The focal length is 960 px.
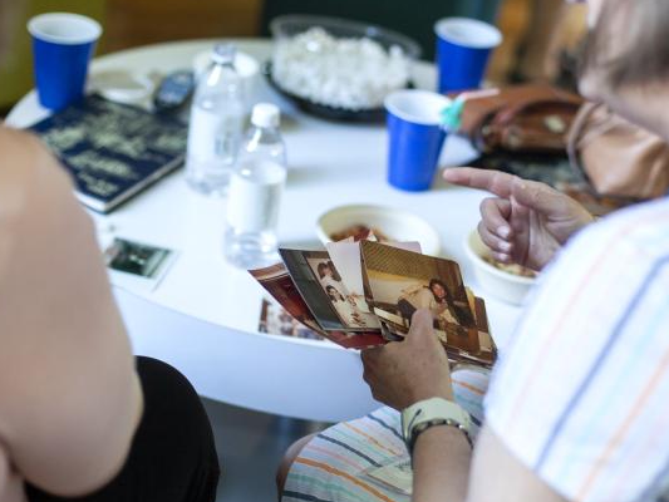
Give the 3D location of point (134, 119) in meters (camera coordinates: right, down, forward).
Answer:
(-0.34, -0.22, 1.66)

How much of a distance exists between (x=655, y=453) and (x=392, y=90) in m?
1.18

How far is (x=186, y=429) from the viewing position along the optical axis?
3.65 ft

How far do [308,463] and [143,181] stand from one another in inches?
21.4

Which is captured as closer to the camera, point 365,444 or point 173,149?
point 365,444

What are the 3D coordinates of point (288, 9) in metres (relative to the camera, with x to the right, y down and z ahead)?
(-0.12, -0.62, 2.49)

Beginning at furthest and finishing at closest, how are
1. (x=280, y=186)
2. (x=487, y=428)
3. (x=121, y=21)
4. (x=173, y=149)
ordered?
1. (x=121, y=21)
2. (x=173, y=149)
3. (x=280, y=186)
4. (x=487, y=428)

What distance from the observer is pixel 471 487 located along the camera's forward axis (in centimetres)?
80

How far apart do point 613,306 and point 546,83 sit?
1304mm

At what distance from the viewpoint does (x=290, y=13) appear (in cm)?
249

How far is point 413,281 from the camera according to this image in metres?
1.17

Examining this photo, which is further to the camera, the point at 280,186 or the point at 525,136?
the point at 525,136

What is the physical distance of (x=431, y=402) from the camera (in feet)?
3.37

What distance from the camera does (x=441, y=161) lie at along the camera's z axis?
169 cm

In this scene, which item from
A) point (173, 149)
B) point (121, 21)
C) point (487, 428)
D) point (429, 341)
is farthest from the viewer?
point (121, 21)

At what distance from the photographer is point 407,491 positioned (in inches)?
43.8

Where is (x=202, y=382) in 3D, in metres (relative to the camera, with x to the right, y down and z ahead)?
(-0.17, 0.17, 1.28)

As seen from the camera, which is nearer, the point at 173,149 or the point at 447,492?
the point at 447,492

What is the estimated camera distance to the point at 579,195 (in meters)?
1.57

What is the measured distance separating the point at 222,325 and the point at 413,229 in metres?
0.36

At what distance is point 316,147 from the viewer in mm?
1677

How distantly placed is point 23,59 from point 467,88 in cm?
115

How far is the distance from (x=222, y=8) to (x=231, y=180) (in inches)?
111
